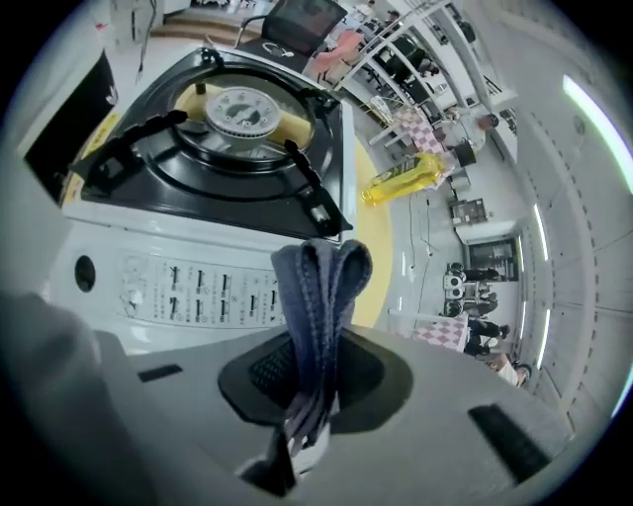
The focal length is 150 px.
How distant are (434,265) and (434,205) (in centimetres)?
153.8

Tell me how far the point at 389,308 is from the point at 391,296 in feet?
0.46

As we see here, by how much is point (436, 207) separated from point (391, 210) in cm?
251.5

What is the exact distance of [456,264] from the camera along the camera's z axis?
3.19 m

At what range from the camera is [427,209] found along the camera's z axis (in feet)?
8.66

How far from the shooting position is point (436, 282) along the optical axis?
8.515 ft

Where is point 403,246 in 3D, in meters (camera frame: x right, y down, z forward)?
(1.136, -0.029, 1.833)

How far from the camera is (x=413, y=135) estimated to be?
48.88 inches

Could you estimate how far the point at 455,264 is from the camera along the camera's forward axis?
10.531 ft

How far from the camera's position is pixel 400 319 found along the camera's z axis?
165.7 cm

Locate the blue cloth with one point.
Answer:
(318, 291)

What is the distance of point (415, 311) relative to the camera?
6.370 feet

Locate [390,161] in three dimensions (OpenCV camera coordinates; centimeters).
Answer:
(107.0, -129.5, 189.8)

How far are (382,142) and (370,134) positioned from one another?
0.29 metres

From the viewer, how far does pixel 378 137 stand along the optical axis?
5.140 ft
